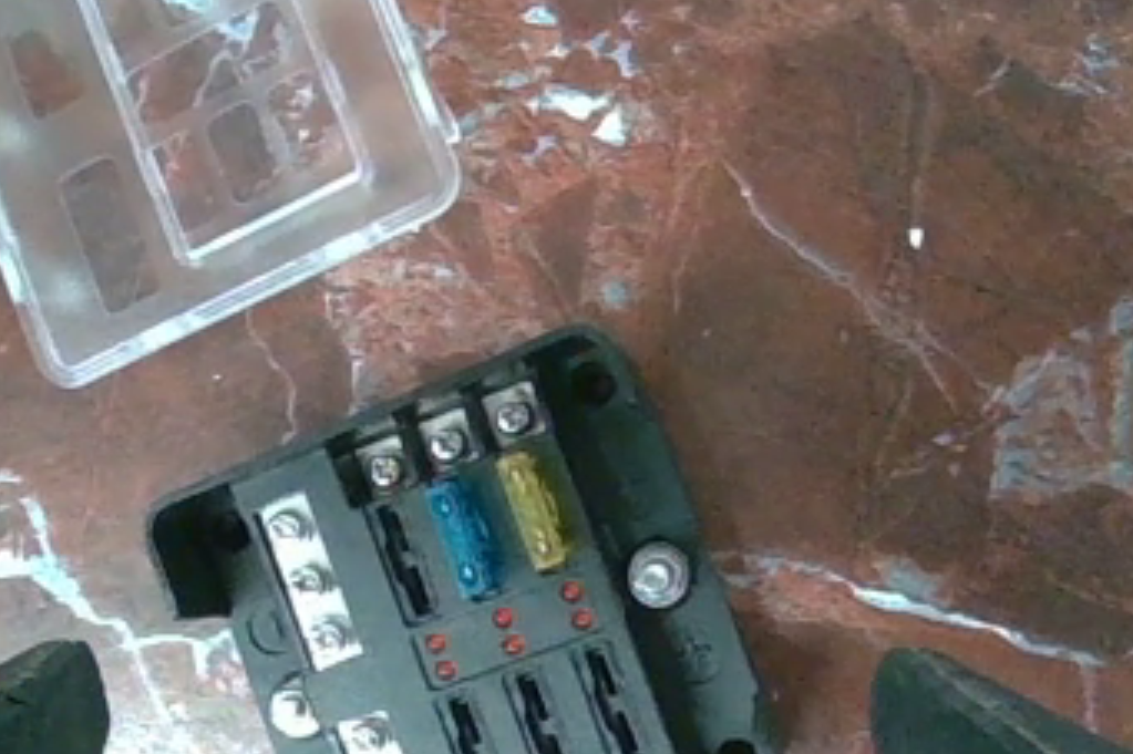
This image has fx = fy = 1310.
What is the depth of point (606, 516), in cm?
22.3
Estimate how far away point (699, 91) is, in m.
0.232
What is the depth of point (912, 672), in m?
0.136
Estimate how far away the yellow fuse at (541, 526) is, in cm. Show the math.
True span ≈ 1.9 cm
Edges: (515, 455), (557, 567)
Apparent span = √((557 − 515)² + (567 − 455)²) = 120 px
Distance = focal length × true span ÷ apparent span = 1310 × 1.9 ÷ 120 = 20.7 cm
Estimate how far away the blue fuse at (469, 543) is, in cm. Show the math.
True span ≈ 2.1 cm
Edges: (444, 479), (491, 596)
Apparent span = √((491 − 444)² + (596 − 479)²) = 126 px
Distance = focal length × true span ÷ apparent span = 1310 × 2.1 ÷ 126 = 21.8 cm
